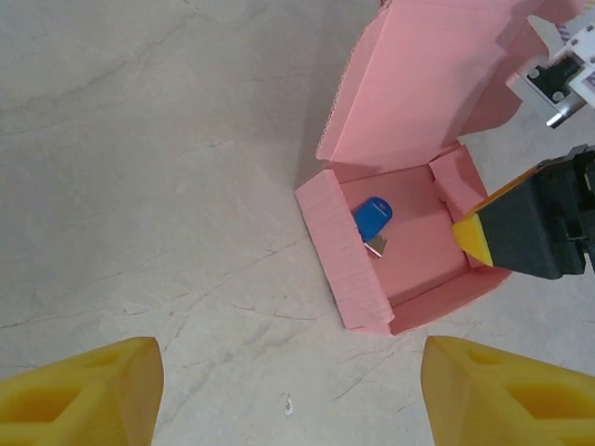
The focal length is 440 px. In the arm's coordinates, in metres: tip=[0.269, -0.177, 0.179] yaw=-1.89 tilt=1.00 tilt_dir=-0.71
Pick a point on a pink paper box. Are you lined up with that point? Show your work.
Pink paper box: pixel (431, 62)
Spot straight below the gripper: (127, 382)
Offset right in the image: about 0.134 m
Offset up in the image: about 0.181 m
Image right, in the arm's axes = (cos(yaw), sin(yaw)) = (cos(-1.89), sin(-1.89)) = (-0.314, -0.949)
Image up, in the arm's axes = (-sin(yaw), cos(yaw)) = (0.949, -0.314)
Move = offset right * image right + offset up * image up = 0.134 * (-0.314, -0.949) + 0.181 * (0.949, -0.314) = (0.130, -0.184) m
New position = tip + move = (0.269, -0.177) + (0.130, -0.184) = (0.399, -0.361) m
Distance to move = sqrt(0.130^2 + (-0.184)^2) = 0.225 m
Lined up (within 0.02 m)? 0.225 >= 0.02, so no
